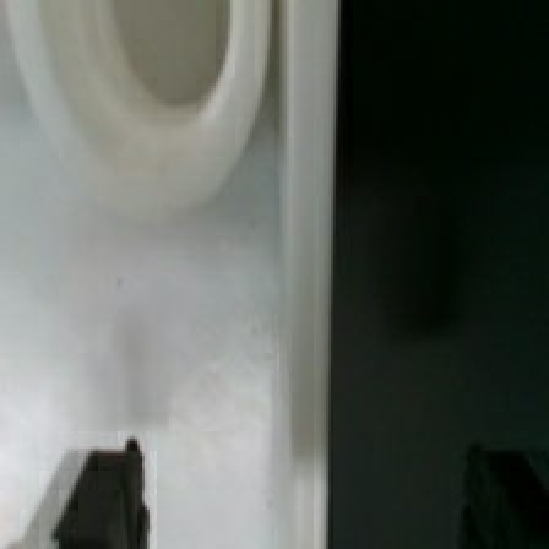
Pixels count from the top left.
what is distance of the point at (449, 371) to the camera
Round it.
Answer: 10 cm
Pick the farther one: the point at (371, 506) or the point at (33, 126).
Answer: the point at (371, 506)
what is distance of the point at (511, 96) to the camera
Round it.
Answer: 9 cm
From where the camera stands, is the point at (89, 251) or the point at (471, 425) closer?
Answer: the point at (89, 251)
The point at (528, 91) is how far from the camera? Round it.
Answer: 9 cm
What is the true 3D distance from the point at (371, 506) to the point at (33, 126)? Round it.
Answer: 10 cm
